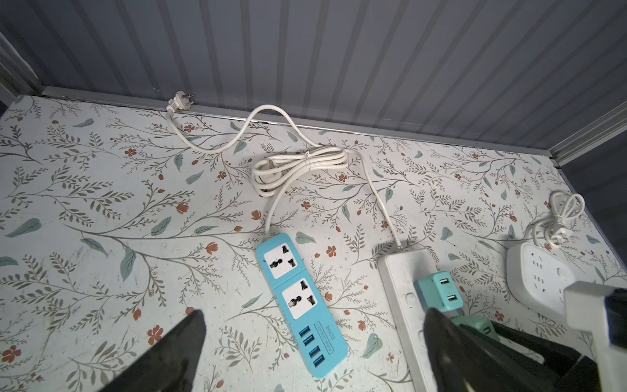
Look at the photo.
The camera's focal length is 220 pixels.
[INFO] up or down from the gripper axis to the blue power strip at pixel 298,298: down
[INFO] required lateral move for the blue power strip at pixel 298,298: left
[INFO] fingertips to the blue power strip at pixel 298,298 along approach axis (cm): 12.8
